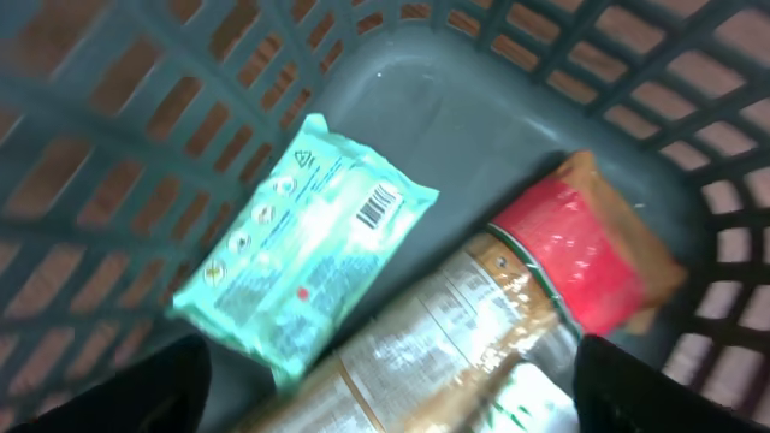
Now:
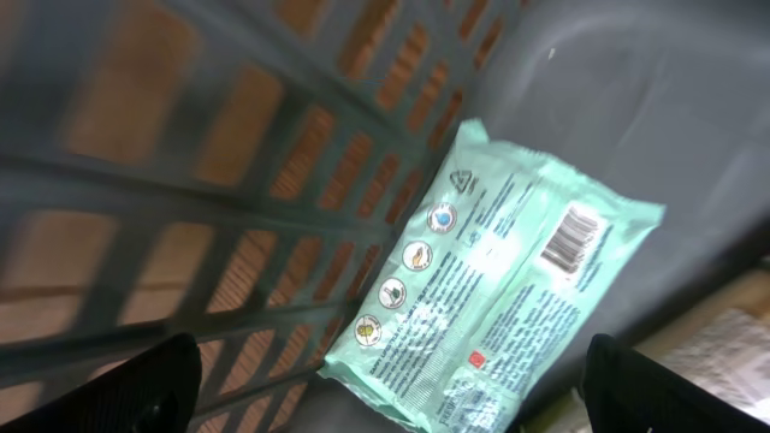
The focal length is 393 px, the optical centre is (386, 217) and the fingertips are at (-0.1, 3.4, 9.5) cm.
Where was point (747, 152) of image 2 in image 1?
[492, 161]
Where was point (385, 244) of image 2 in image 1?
[237, 202]
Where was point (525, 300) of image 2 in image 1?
[341, 249]
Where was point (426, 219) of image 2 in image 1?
[273, 185]
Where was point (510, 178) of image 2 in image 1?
[339, 160]
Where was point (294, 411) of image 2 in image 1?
[139, 346]
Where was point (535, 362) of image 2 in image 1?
[346, 296]
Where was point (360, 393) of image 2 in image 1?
[203, 328]
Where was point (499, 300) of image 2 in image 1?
[323, 248]
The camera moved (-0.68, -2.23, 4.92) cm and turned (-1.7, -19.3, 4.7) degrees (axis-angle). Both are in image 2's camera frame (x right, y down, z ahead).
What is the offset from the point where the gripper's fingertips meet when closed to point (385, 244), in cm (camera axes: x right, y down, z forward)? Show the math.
Same point in image 1: (237, 202)
Lens distortion: small
Corrected for the turn = (237, 202) rotated by (1.7, 19.3, -4.7) degrees = (375, 198)
Parallax in y = 198 − 244 = -46 px
Pixels from centre = 198 − 217 = -19 px
Depth = (focal length × move down − pixels from centre × move ahead) ÷ parallax = (393 × (-2.23) − (-19) × 4.92) ÷ (-46) = (-876.39 − (-93.48)) ÷ (-46) = -782.91 ÷ (-46) = 17.0 cm
Right of the camera = (x − centre x) × depth ÷ focal length = (385 − 386) × 17.0 ÷ 393 = 0.0 cm
Down from the camera = (y − centre y) × depth ÷ focal length = (244 − 217) × 17.0 ÷ 393 = 1.2 cm
Offset = (right, down, depth) − fingertips = (0.0, 1.2, 17.0) − (-0.1, 3.4, 9.5) = (0.1, -2.2, 7.5) cm
Would closing now pinch that exact spot? no
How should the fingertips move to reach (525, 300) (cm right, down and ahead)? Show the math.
Same point in image 1: (341, 249)
Lens distortion: small
Corrected for the turn = (341, 249) rotated by (1.7, 19.3, -4.7) degrees = (477, 236)
Parallax in y = 236 − 300 = -64 px
Pixels from centre = 236 − 217 = 19 px
Depth = (focal length × move down − pixels from centre × move ahead) ÷ parallax = (393 × (-2.23) − 19 × 4.92) ÷ (-64) = (-876.39 − 93.48) ÷ (-64) = -969.87 ÷ (-64) = 15.2 cm
Right of the camera = (x − centre x) × depth ÷ focal length = (525 − 386) × 15.2 ÷ 393 = 5.4 cm
Down from the camera = (y − centre y) × depth ÷ focal length = (300 − 217) × 15.2 ÷ 393 = 3.2 cm
Offset = (right, down, depth) − fingertips = (5.4, 3.2, 15.2) − (-0.1, 3.4, 9.5) = (5.5, -0.2, 5.7) cm
Would closing now pinch that exact spot? no
